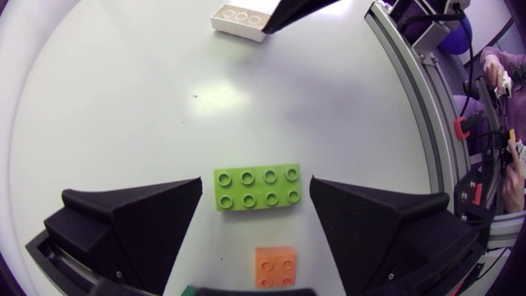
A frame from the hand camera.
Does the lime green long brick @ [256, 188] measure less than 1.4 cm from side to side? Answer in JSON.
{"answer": false}
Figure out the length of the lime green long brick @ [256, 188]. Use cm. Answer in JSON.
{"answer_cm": 6.1}
